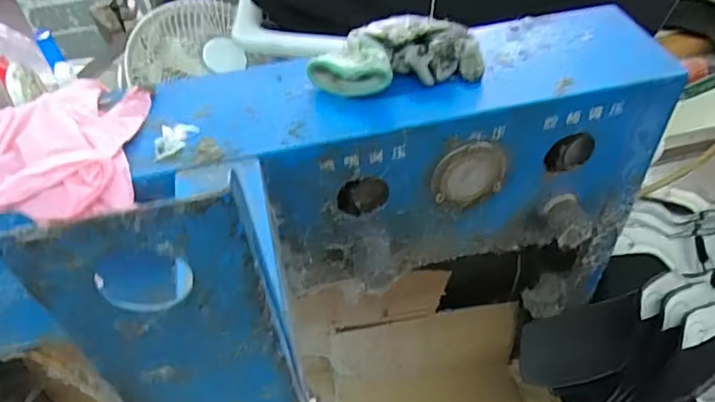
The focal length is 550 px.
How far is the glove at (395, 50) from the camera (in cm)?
39.5
